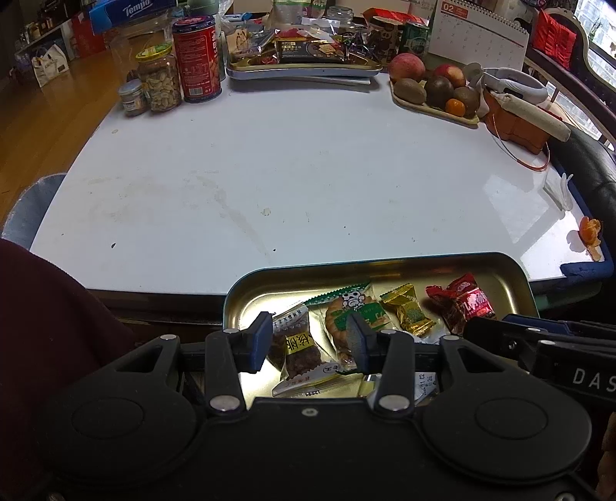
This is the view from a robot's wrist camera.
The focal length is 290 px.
Estimate depth: the brown nut pack at (x=294, y=347).
A. 9.7 cm
B. 20.4 cm
B. 20.4 cm
How far is the red can at (x=196, y=58) from where the picture was taken?
A. 17.2 cm
B. 36.9 cm
B. 36.9 cm
Could you estimate how far the white table at (x=289, y=185) is from the camera?
A. 23.8 cm
B. 34.3 cm
B. 34.3 cm
Which lies at the greater depth: the gold metal tray at (x=512, y=281) or the fruit tray at (x=431, y=111)?
A. the gold metal tray
B. the fruit tray
B. the fruit tray
